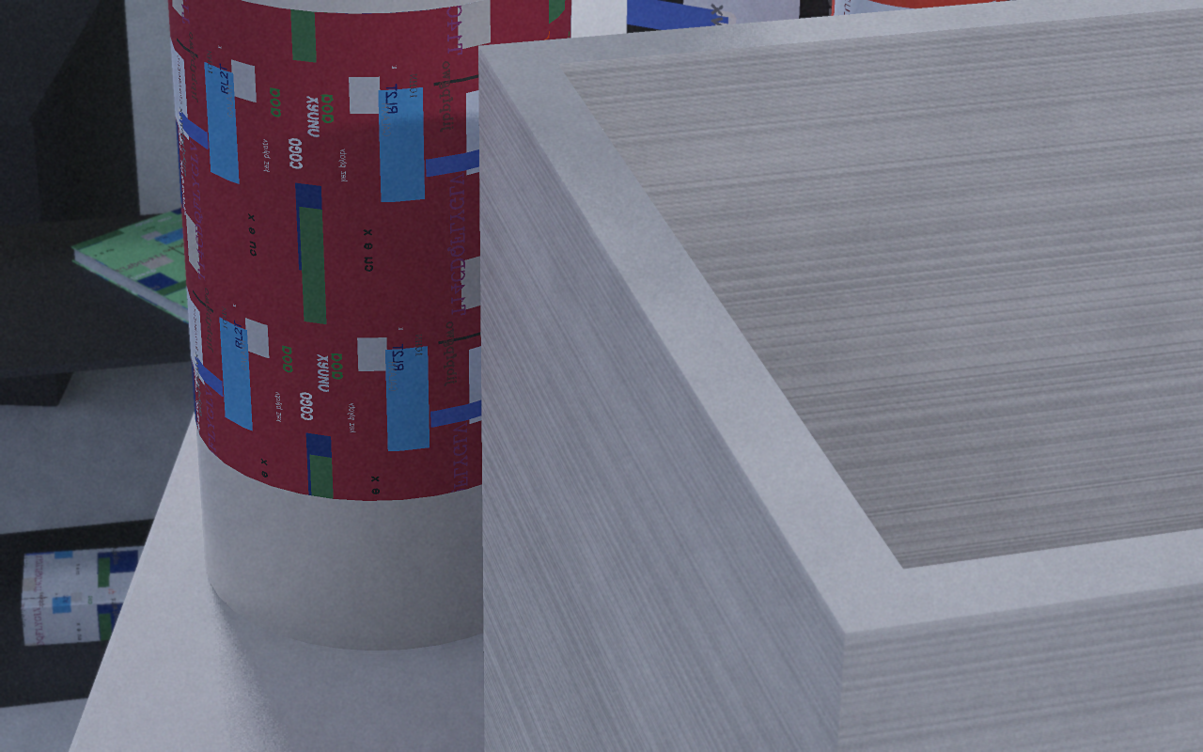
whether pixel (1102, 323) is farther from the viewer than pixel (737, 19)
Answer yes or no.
no
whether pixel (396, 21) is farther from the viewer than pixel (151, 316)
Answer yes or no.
no
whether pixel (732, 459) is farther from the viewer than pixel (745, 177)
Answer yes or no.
no
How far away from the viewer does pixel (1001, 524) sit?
56.7 centimetres
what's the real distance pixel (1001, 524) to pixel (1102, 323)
4.8 centimetres
